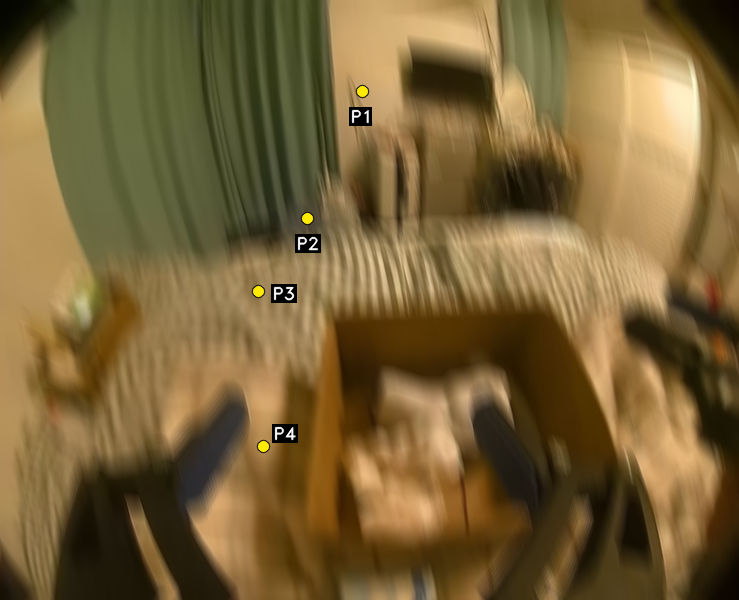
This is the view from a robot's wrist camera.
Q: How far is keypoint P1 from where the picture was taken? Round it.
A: 159 centimetres
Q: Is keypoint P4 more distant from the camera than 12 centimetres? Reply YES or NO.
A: YES
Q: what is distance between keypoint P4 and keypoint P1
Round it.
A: 222 centimetres
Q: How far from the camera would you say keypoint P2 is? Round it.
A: 182 centimetres
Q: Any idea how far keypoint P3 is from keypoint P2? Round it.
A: 162 centimetres
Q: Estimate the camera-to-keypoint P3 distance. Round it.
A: 34 centimetres
